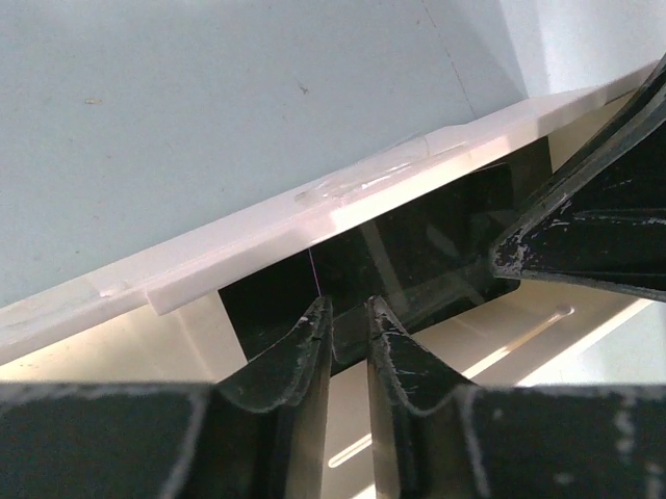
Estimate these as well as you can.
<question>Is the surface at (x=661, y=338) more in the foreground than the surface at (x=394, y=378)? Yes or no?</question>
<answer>No</answer>
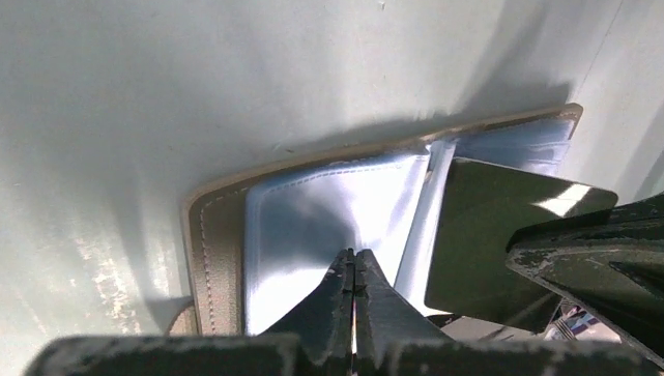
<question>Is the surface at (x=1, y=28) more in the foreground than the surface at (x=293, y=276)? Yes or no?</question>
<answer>Yes</answer>
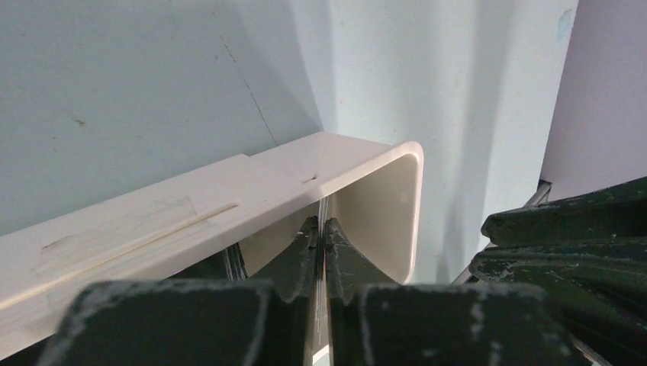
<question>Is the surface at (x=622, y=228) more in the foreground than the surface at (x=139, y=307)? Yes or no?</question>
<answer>No</answer>
